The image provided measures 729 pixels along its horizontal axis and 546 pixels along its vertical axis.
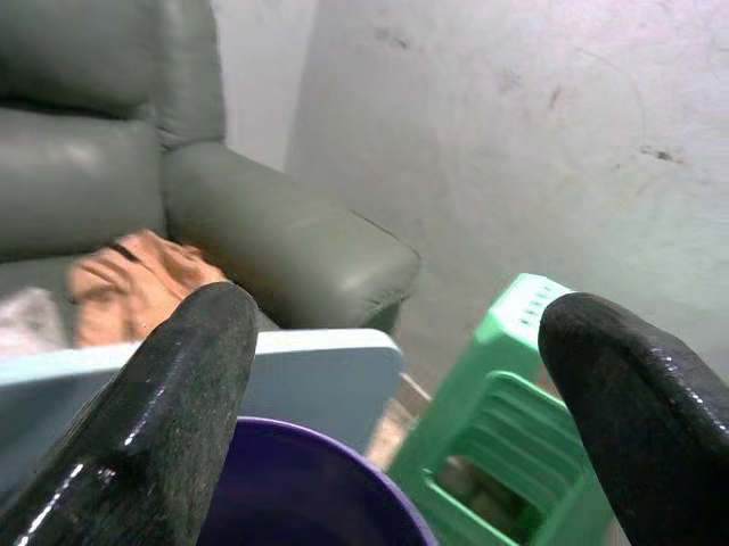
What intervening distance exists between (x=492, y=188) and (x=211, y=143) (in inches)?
23.56

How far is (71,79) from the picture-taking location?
2.548 ft

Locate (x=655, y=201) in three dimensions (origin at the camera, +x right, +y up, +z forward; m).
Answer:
(0.498, 0.127, 0.801)

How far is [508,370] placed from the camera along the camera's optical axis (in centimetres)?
64.4

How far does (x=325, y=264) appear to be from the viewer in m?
0.761

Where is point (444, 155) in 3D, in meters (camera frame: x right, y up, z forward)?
(0.172, 0.272, 1.054)

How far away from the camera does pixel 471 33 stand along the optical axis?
97.3 centimetres

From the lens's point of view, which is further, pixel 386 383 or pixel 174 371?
pixel 386 383

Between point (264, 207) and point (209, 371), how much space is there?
0.770m

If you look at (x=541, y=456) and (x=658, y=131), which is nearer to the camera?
(x=541, y=456)

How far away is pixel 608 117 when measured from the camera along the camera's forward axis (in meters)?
0.823

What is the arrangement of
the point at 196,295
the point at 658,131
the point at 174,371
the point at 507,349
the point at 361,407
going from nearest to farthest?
the point at 174,371, the point at 196,295, the point at 361,407, the point at 507,349, the point at 658,131

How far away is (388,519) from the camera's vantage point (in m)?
0.358

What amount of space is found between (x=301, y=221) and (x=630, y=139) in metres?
0.596

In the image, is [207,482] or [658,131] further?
[658,131]

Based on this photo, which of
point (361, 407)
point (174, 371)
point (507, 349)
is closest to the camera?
point (174, 371)

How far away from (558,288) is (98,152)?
83.6 cm

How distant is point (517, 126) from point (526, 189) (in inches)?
5.02

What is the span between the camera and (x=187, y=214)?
33.58 inches

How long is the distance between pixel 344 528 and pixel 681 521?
1.253 ft

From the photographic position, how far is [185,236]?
85.6cm

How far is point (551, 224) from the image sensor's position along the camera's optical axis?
2.990 feet

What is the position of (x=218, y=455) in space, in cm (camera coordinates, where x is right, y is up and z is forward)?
(-2.6, -3.1, 8.0)
